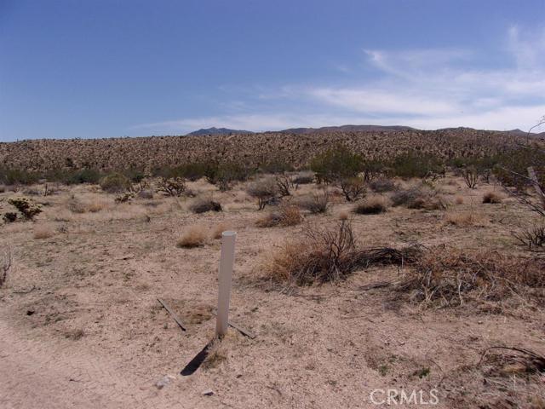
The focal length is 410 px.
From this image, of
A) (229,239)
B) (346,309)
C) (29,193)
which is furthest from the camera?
(29,193)

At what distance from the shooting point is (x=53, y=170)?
3734 centimetres

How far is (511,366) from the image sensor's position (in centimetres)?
409

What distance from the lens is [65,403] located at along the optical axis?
4.07 metres

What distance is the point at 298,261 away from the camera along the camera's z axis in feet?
25.3

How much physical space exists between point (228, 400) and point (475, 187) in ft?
75.5

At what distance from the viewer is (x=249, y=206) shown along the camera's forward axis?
18.7m

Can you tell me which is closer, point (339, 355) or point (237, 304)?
point (339, 355)

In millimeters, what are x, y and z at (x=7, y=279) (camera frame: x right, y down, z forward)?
(-5279, 1483, 8109)

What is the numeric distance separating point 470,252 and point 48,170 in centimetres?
4181

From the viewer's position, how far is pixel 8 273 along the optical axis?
27.8 feet

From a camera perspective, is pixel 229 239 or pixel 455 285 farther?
pixel 455 285

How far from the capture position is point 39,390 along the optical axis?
4.32 meters

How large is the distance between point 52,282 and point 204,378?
515 centimetres

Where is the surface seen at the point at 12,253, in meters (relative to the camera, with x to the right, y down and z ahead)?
(-6.53, 1.23, 10.23)

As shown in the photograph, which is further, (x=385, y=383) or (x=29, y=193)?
(x=29, y=193)

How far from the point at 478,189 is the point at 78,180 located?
3048 cm

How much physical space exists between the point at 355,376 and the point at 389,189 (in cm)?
1742

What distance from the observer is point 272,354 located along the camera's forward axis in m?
4.93

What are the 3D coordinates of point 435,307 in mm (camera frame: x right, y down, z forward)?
(2301, 1448, 5750)

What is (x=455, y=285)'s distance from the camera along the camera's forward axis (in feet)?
20.0

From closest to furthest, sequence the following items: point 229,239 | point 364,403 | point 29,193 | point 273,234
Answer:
point 364,403
point 229,239
point 273,234
point 29,193

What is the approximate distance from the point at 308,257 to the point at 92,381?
14.2ft
